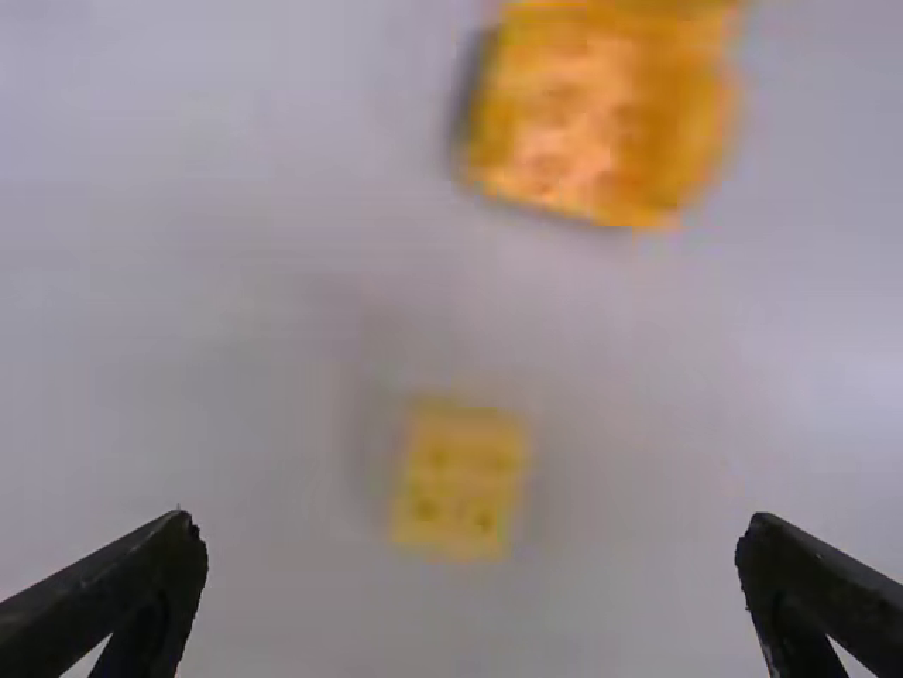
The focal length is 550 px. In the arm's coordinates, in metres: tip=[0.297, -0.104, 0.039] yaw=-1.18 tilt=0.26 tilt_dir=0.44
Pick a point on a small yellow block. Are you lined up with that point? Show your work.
Small yellow block: pixel (462, 482)
Spot straight below the gripper: (468, 430)
Gap right in the image ~ -0.002 m
Gap up in the image ~ -0.015 m
Image right, in the arm's axes = (cos(yaw), sin(yaw)) = (cos(-1.18), sin(-1.18)) = (0.381, -0.925)
Image up, in the arm's axes = (-sin(yaw), cos(yaw)) = (0.925, 0.381)
Move = gap right * image right + gap up * image up = -0.002 * (0.381, -0.925) + (-0.015) * (0.925, 0.381) = (-0.015, -0.004) m
New position = tip + move = (0.297, -0.104) + (-0.015, -0.004) = (0.282, -0.108) m
Distance to move = sqrt((-0.015)**2 + (-0.004)**2) = 0.016 m
Lined up (within 0.02 m)? 0.016 < 0.02, so yes
